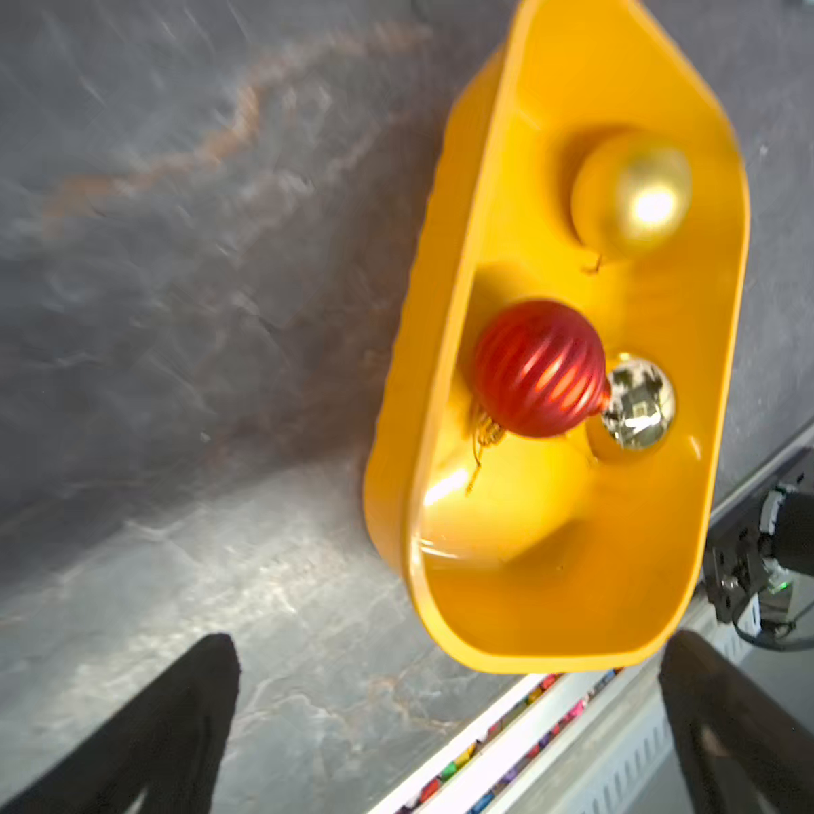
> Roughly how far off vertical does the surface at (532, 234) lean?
88 deg
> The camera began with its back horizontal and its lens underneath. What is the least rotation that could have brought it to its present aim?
28 deg
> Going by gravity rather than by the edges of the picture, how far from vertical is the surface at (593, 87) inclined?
5 deg
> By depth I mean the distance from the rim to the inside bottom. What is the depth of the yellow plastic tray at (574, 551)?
66 mm
